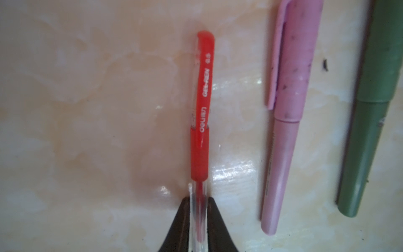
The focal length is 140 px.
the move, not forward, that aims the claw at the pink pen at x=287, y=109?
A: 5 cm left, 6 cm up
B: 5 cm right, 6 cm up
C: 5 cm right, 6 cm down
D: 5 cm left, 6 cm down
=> B
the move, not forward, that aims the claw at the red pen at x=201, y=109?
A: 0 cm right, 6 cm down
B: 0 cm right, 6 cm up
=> B
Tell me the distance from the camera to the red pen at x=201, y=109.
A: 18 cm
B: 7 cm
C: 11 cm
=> B
